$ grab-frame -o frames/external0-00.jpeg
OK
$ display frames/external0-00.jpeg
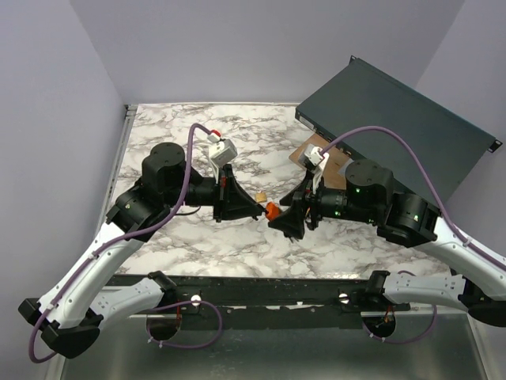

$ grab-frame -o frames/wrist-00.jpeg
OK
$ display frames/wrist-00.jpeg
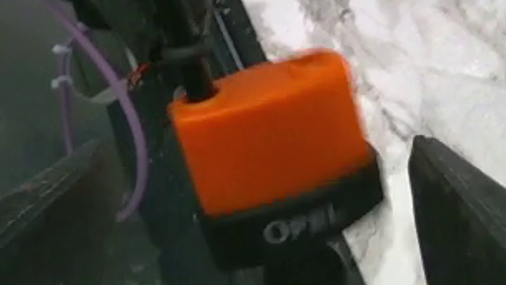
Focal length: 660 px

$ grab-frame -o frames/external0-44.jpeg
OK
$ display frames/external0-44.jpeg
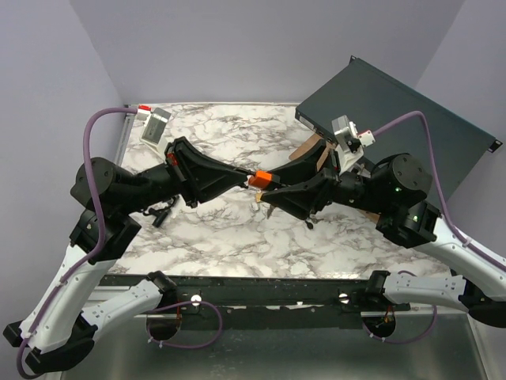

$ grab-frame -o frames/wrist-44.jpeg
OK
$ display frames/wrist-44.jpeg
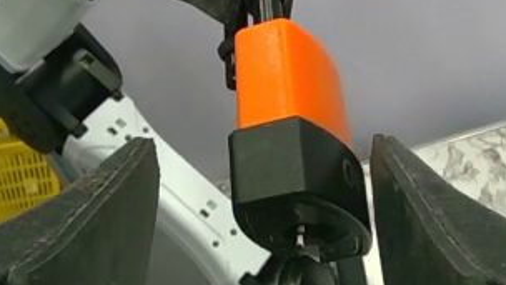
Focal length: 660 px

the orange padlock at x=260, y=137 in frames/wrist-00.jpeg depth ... 14.3 cm
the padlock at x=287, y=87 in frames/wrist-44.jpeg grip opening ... 2.5 cm
